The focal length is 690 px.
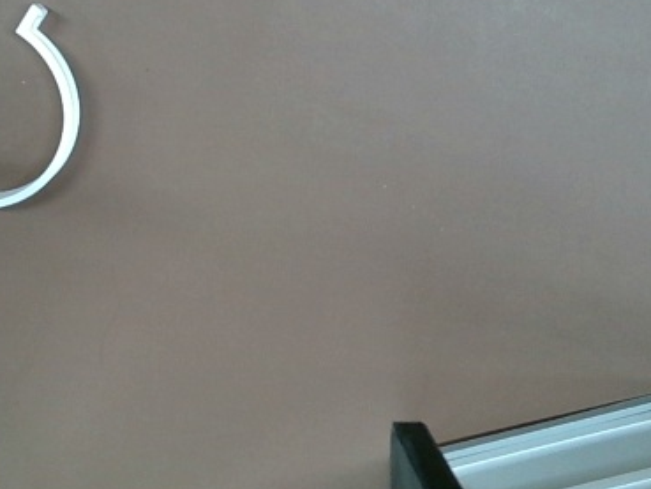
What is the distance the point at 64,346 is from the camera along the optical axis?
60.0 cm

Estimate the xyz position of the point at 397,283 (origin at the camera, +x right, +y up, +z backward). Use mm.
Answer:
(61, -33, -620)

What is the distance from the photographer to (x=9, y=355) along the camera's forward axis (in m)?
0.596

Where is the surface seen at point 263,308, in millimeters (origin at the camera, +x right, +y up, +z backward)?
(-56, -55, -612)

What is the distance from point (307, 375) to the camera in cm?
63.9

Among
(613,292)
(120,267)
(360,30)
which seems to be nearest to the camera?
(360,30)

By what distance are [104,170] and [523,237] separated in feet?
1.192

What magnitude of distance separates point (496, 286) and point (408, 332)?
0.087 metres

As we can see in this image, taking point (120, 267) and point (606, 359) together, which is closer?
point (120, 267)

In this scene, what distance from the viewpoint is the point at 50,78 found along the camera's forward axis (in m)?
0.520

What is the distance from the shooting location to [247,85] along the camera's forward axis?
1.783 ft

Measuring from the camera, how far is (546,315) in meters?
0.647

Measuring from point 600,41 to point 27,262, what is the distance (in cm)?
51.2

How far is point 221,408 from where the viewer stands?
2.101 feet

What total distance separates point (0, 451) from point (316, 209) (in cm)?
37.6

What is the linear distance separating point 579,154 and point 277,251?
0.267 m

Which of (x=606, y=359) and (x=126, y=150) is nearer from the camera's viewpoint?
(x=126, y=150)

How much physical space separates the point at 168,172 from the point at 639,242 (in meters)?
0.413

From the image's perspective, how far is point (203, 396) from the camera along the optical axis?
0.634 m

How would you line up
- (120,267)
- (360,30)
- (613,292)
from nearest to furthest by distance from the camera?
(360,30) < (120,267) < (613,292)

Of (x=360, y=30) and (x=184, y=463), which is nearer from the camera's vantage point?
(x=360, y=30)

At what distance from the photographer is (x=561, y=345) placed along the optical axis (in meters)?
0.660

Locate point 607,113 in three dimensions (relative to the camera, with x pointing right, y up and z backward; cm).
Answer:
(23.2, 11.0, -59.1)
